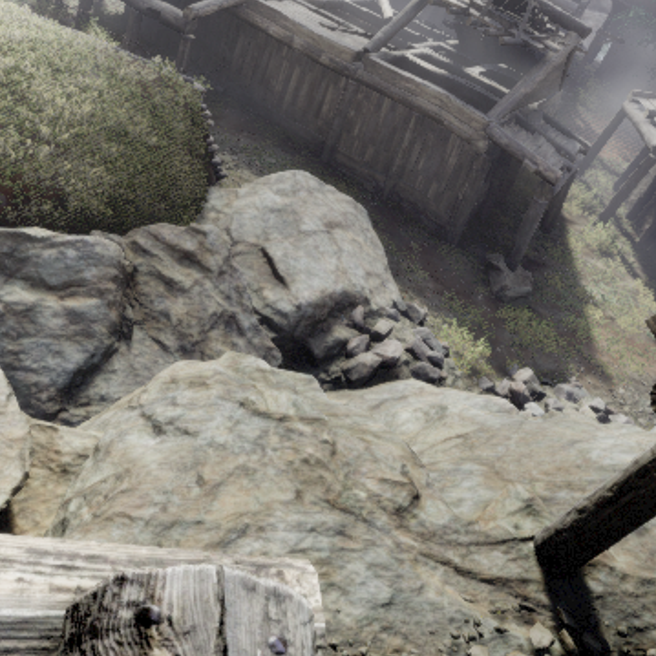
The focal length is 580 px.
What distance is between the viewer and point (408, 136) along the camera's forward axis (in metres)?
17.1

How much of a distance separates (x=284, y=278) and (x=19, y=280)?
5.32 meters

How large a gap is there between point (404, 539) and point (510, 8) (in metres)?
18.2

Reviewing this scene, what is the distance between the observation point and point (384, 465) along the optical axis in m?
6.12

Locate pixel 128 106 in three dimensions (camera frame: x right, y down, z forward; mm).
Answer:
(-3897, -4388, 11301)

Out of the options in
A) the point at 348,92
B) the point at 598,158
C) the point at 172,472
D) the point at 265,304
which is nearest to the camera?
the point at 172,472

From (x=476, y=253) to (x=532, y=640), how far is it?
46.4 ft

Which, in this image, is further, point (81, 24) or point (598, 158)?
point (598, 158)

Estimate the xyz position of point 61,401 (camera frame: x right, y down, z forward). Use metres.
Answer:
(-3.60, 0.94, 8.20)

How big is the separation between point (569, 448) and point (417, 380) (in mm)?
4456

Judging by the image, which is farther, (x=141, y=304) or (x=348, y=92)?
(x=348, y=92)

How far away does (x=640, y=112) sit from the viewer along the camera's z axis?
2222 centimetres

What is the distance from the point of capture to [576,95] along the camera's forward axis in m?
35.0

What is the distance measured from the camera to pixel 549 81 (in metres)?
18.9

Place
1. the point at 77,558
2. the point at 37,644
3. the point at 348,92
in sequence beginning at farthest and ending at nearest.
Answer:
the point at 348,92
the point at 77,558
the point at 37,644

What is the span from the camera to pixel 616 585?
18.7 ft

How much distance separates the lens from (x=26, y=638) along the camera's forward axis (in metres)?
1.23

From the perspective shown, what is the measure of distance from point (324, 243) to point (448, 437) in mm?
6768

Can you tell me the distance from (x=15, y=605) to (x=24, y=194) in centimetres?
962

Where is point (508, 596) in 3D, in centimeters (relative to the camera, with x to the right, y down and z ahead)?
(165, 240, 547)

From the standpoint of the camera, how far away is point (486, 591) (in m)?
5.46

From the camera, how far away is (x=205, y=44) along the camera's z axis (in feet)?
64.8

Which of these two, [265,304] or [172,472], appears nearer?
[172,472]
